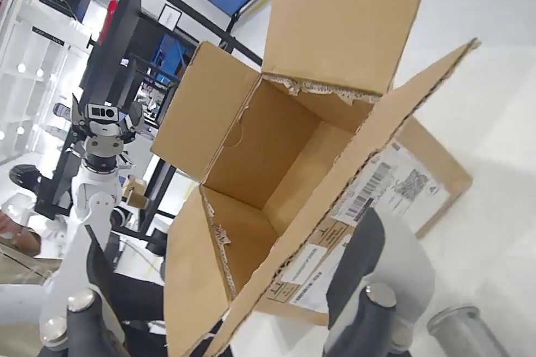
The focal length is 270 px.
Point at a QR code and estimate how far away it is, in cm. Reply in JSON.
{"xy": [412, 186], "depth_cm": 24.8}
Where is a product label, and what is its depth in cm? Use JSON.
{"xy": [298, 271], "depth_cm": 26.9}
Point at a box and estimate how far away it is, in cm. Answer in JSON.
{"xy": [285, 147], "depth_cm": 52.7}
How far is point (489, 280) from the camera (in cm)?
22.0
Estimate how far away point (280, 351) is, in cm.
39.6
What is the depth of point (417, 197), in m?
0.26
